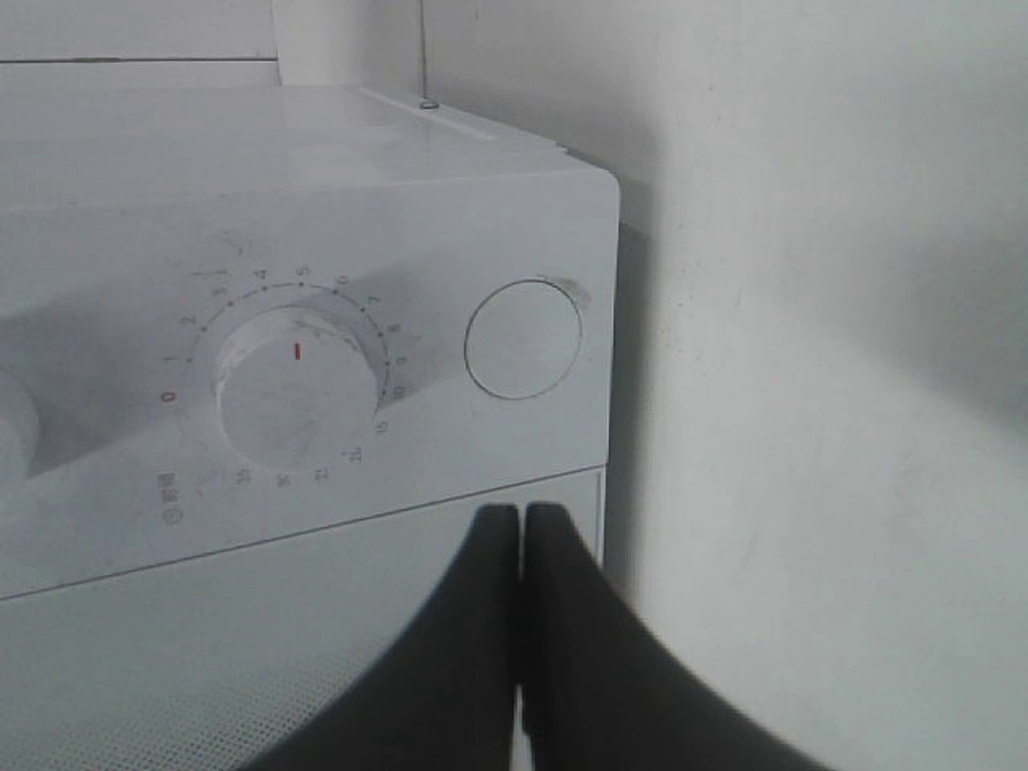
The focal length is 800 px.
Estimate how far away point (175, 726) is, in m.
0.23
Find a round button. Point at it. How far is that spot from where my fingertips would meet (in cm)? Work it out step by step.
Where the fingertips would meet: at (515, 563), depth ≈ 12.0 cm
Round button: at (522, 339), depth ≈ 22.4 cm
Forward = object depth − fingertip depth = 22.4 − 12.0 = 10.4 cm
Right of the fingertips ≈ 0.2 cm
Down from the fingertips ≈ -3.6 cm
Total distance = √(forward² + right² + down²) = √(10.4² + 0.2² + (-3.6)²) = 11.0 cm
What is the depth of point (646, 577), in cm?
27.3
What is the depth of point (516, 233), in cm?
21.3
